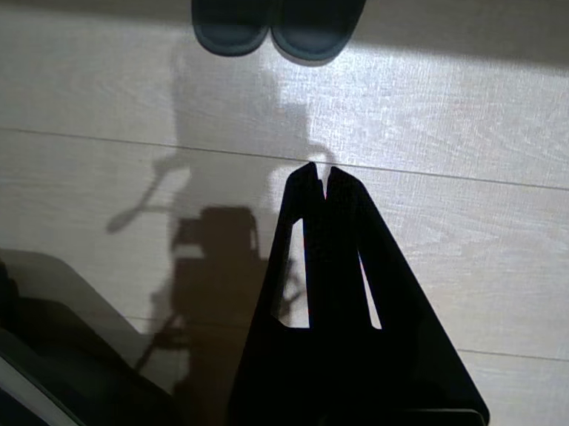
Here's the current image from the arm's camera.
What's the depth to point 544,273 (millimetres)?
Somewhere near 520 mm.

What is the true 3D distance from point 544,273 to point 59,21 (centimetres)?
About 57.0 cm apart.

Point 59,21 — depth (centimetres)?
I'd estimate 46.5 cm.

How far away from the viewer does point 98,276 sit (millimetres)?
Looks like 525 mm.

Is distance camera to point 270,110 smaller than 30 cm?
No.

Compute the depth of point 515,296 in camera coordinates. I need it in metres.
I'd estimate 0.527 m.

